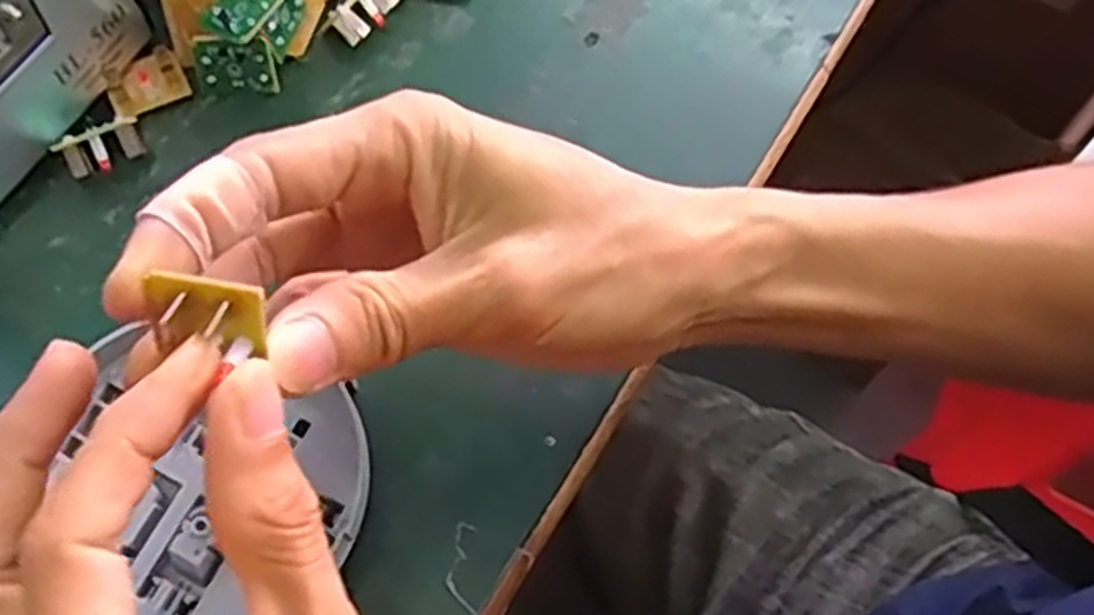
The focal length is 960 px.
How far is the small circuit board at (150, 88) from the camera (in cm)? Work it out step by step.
Edges: (108, 99), (183, 69)
Actual size ≈ 3.1 cm
Size in pixels = √((183 - 108)² + (99 - 69)²) = 81 px
Depth = focal length · actual size / size in pixels = 960 · 3.1 / 81 = 36.7 cm
